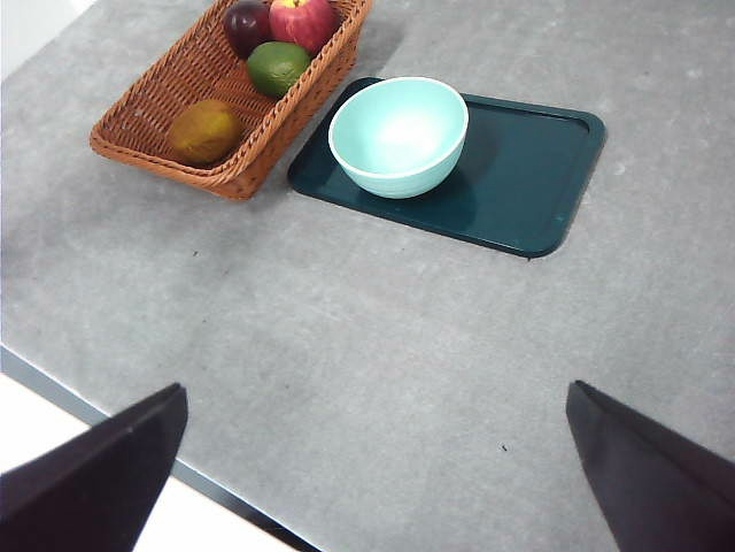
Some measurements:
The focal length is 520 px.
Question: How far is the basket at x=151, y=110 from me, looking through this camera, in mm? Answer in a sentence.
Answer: The distance from the camera to the basket at x=151, y=110 is 555 millimeters.

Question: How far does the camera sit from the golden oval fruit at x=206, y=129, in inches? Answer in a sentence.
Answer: The golden oval fruit at x=206, y=129 has a depth from the camera of 19.7 inches.

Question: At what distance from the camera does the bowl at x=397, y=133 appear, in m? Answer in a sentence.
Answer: The camera sees the bowl at x=397, y=133 at a depth of 0.493 meters.

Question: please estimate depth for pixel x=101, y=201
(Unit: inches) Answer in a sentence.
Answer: From the viewpoint of this photo, pixel x=101, y=201 is 21.6 inches away.

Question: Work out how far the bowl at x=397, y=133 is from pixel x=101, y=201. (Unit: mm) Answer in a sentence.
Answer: The estimated distance from pixel x=101, y=201 to the bowl at x=397, y=133 is 320 millimeters.

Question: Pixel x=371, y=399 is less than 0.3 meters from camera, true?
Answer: Nope

